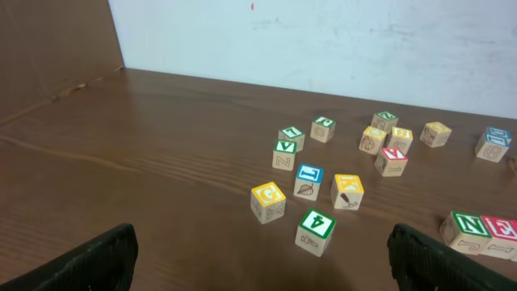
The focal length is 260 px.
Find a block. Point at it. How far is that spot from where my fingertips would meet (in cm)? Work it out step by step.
Where the fingertips would meet: at (257, 238), depth ≈ 9.5 cm
Block: at (317, 225), depth ≈ 26.3 cm
Ahead = object depth − fingertip depth = 26.3 − 9.5 = 16.8 cm
Right of the fingertips ≈ 5.8 cm
Down from the fingertips ≈ 4.6 cm
Straight-line distance = √(ahead² + right² + down²) = √(16.8² + 5.8² + 4.6²) = 18.4 cm
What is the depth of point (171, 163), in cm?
37.8
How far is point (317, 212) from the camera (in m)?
0.277
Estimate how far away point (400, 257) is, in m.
0.088
